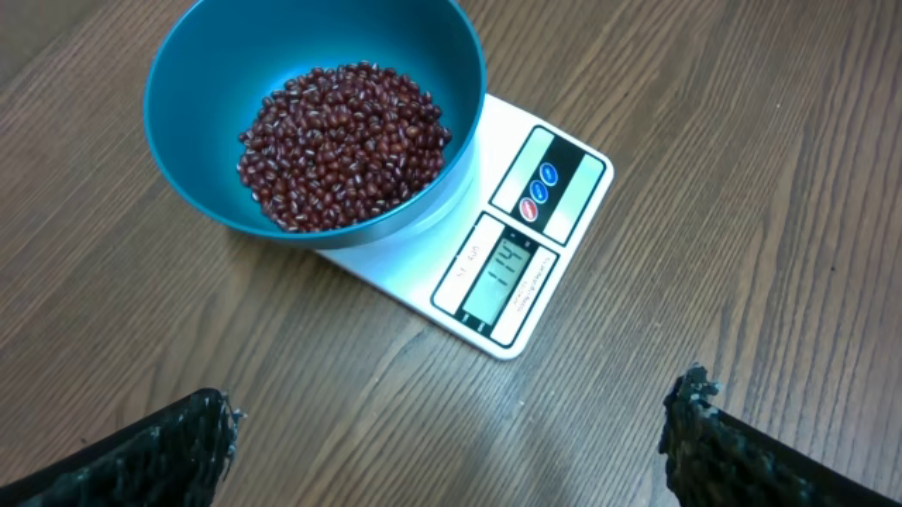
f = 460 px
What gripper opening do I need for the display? Approximately 2.1 centimetres.
